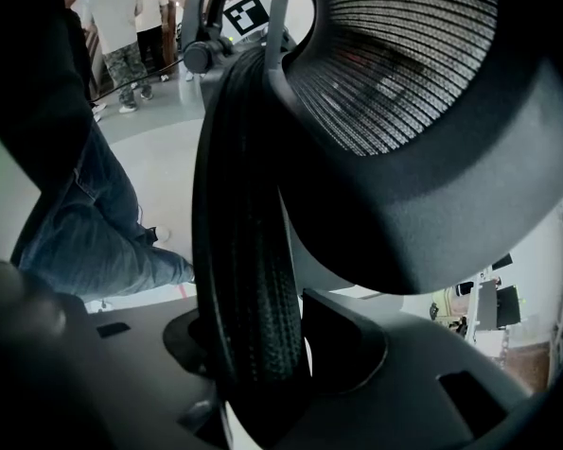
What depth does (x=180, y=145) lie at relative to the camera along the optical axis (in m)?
0.931

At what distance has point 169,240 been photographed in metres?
0.862

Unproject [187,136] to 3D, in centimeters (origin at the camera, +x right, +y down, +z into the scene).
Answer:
(-77.8, -73.4, 94.7)

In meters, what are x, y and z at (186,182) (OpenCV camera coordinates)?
(-0.701, -0.311, 0.924)

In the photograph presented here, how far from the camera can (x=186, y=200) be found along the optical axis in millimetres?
913

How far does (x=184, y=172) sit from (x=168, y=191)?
0.613ft

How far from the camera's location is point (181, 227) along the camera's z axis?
2.913ft

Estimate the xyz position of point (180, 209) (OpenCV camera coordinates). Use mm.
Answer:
(-726, -110, 898)

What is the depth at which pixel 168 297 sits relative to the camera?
0.768m

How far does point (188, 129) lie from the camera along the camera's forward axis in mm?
956

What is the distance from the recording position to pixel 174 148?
0.924 m

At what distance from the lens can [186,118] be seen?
95.5 centimetres

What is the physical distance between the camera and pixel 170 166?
36.22 inches
